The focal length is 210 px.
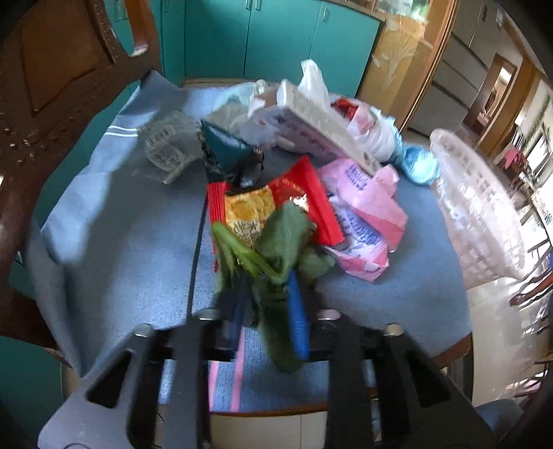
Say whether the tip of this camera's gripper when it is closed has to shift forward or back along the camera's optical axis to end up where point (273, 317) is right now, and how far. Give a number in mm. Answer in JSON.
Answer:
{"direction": "back", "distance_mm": 24}

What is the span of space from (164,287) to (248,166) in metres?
0.096

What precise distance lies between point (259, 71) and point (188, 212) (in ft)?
4.649

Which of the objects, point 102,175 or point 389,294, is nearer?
point 389,294

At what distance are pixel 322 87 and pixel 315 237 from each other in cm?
13.1

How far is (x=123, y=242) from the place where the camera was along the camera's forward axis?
0.450 ft

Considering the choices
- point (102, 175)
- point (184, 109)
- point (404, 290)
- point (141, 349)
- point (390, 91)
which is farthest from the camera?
point (390, 91)

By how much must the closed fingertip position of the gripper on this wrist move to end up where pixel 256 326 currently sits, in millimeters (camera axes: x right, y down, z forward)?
(-6, 26, -16)

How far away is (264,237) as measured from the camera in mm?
123

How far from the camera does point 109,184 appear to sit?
0.164 meters

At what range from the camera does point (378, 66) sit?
95.4 cm

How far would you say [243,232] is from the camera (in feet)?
0.408

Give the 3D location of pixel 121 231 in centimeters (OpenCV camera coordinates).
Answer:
(-11.8, 0.7, 14.2)

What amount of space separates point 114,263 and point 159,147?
0.308ft

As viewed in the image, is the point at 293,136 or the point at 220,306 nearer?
the point at 220,306

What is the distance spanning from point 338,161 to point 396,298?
0.111m

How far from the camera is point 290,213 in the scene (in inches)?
4.80

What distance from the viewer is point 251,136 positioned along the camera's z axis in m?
0.117

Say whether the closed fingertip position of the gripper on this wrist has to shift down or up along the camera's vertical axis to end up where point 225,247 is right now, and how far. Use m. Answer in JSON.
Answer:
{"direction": "up", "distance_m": 0.021}

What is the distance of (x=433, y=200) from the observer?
0.651ft

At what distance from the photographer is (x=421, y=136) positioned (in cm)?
134.0

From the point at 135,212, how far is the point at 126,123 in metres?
0.171

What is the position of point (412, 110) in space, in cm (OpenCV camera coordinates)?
(71.6, -55.8, 75.5)

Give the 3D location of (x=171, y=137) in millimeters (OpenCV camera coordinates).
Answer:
(-75, -67, 145)

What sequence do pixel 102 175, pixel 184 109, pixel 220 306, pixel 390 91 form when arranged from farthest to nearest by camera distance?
pixel 390 91 > pixel 184 109 > pixel 102 175 > pixel 220 306

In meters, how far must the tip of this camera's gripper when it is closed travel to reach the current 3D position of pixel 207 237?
0.053

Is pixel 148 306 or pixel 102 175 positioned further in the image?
pixel 102 175
